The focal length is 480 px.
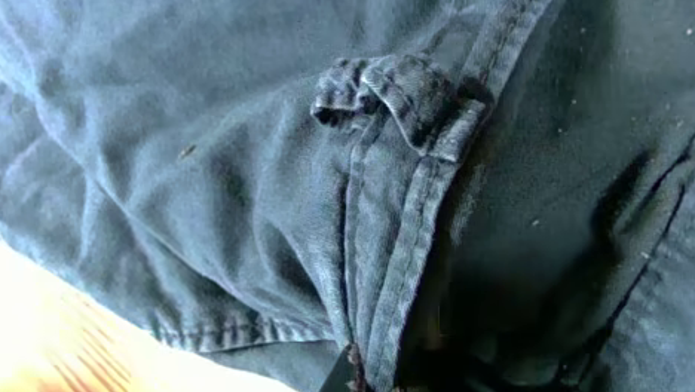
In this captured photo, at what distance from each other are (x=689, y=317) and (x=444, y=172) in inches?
2.13

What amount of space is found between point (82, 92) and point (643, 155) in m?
0.142

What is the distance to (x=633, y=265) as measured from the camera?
0.089 meters

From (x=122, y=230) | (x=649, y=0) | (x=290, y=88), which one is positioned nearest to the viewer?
(x=649, y=0)

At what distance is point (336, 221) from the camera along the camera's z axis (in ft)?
0.311

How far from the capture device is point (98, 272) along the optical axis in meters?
0.151

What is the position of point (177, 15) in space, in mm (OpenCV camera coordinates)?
(-41, -44, 121)

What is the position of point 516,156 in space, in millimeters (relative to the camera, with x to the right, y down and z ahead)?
(33, -8, 92)

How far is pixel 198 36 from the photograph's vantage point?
120 millimetres

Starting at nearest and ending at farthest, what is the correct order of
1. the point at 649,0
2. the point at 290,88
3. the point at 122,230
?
the point at 649,0, the point at 290,88, the point at 122,230

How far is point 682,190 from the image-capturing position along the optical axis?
84mm

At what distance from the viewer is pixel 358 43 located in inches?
4.10

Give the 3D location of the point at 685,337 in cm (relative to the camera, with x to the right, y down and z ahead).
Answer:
(6.4, 2.7, 8.5)

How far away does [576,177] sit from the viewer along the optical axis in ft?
0.298

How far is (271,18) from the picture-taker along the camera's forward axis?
0.112 metres

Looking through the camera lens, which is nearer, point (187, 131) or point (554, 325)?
point (554, 325)

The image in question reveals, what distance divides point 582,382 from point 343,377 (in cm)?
5.6

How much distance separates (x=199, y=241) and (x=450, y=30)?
0.254 feet

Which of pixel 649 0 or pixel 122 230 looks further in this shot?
pixel 122 230

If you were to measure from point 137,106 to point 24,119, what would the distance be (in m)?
0.063

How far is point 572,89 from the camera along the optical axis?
8.9 cm

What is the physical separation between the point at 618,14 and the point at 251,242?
9.0cm

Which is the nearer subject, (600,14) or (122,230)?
(600,14)
